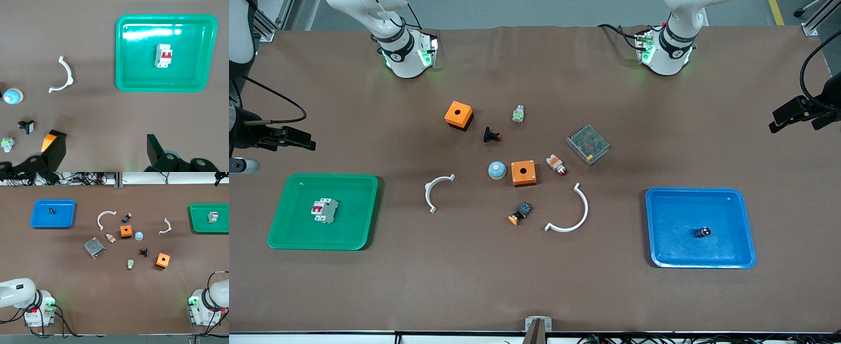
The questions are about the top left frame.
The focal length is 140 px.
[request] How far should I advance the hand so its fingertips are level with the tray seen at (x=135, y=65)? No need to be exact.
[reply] approximately 37 cm
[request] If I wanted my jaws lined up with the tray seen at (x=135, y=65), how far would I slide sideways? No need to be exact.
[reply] 9 cm to the right
